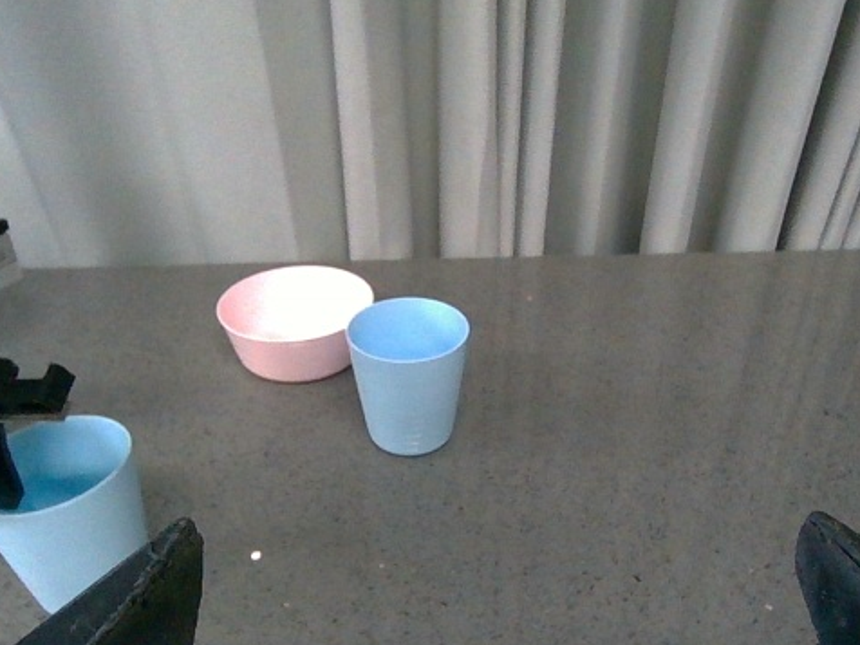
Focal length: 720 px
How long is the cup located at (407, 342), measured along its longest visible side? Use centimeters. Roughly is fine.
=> 10 cm
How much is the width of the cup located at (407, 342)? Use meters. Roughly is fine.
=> 0.06 m
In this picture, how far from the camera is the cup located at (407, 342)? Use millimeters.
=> 490 mm
